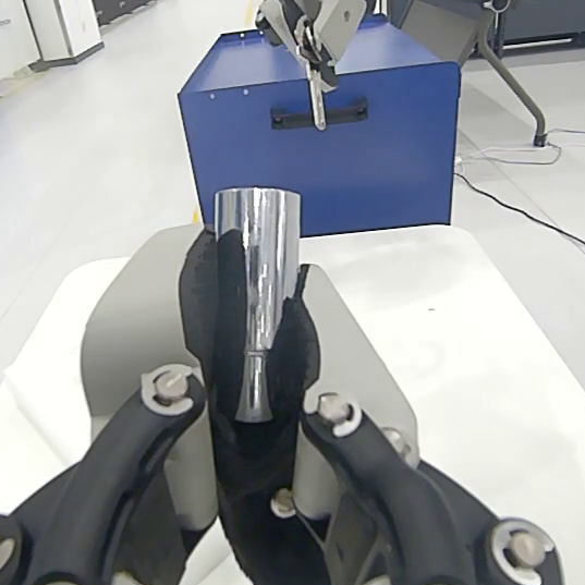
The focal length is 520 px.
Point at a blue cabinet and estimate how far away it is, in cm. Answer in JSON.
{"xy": [355, 174], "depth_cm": 80.4}
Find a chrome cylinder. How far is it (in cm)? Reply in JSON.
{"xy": [255, 260], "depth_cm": 11.5}
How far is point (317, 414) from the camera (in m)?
0.09
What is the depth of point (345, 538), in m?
0.08
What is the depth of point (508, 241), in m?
1.88
